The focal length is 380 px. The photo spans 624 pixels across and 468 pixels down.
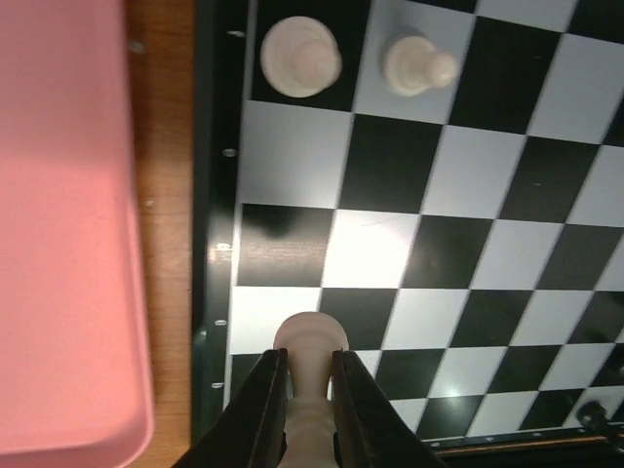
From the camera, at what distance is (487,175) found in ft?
0.440

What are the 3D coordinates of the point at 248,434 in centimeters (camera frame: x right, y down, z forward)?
(-0.9, 2.9, 5.6)

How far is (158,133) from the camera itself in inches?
4.84

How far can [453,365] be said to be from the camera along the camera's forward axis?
0.575 feet

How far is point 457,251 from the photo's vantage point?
146mm

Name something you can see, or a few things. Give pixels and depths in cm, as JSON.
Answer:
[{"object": "squares", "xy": [369, 251], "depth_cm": 13.9}]

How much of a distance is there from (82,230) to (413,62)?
118mm

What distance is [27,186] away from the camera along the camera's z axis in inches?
4.72

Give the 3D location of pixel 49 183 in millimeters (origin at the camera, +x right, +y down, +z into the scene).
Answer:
(-83, -17, 121)

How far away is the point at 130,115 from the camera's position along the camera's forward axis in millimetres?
111

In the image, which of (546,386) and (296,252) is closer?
(296,252)

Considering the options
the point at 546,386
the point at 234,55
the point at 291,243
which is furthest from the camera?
the point at 546,386

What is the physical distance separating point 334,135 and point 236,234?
45 millimetres

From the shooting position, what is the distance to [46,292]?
0.137 meters

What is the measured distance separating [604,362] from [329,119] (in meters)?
0.198

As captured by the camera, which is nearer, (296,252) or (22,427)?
(296,252)

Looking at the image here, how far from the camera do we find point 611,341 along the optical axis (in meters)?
0.190

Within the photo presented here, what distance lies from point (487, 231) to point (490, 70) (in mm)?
58
